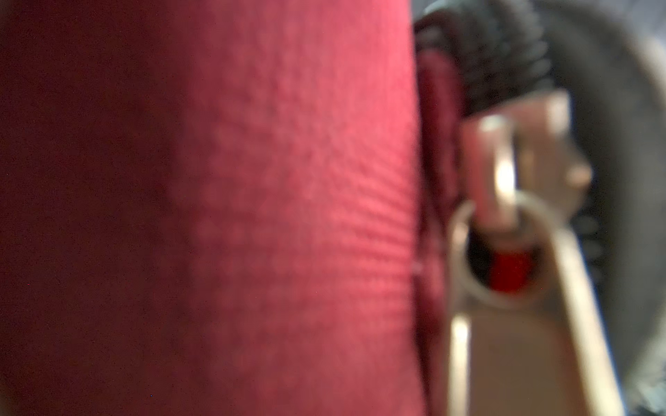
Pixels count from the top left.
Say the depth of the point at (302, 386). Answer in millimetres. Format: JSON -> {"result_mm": 60}
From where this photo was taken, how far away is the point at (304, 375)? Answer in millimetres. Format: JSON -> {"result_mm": 61}
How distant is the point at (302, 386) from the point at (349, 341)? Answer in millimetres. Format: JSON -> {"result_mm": 16}
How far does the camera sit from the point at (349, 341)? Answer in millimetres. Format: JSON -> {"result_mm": 67}
